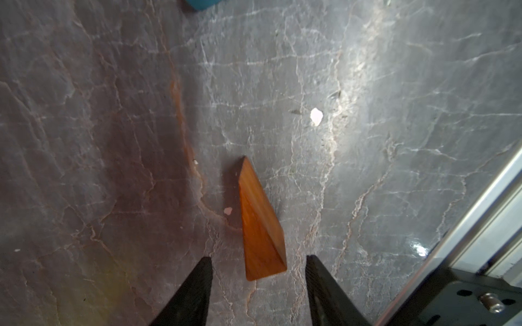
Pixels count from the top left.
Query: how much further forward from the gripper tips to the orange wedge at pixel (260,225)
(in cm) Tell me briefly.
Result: 0.6 cm in the pointing direction.
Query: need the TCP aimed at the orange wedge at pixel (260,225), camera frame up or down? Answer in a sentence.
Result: It has to go up to point at the orange wedge at pixel (260,225).
